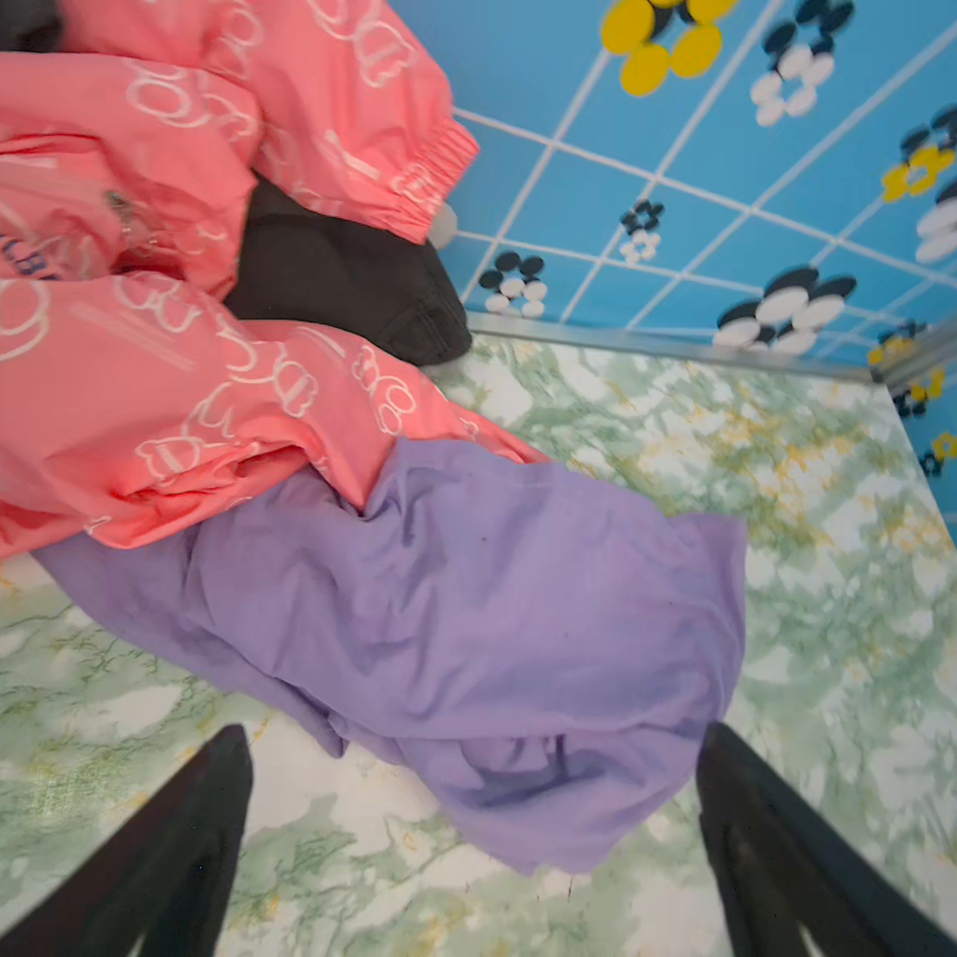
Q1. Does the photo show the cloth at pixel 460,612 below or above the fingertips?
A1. The cloth at pixel 460,612 appears above the fingertips in the photo.

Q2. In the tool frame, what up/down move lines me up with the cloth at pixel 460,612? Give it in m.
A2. Shift 0.169m down.

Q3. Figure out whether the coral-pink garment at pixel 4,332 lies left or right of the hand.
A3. left

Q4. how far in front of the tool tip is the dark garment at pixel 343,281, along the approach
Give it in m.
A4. Approx. 0.355m.

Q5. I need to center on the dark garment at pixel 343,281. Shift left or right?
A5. Left, as far as I can tell.

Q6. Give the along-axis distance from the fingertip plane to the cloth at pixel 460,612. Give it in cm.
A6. 21.6cm in the pointing direction.

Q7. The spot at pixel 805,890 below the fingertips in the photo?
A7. Yes.

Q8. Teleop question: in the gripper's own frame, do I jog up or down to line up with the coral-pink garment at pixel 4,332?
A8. Shift up.

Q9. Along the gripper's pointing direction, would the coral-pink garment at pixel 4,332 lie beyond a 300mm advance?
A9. no

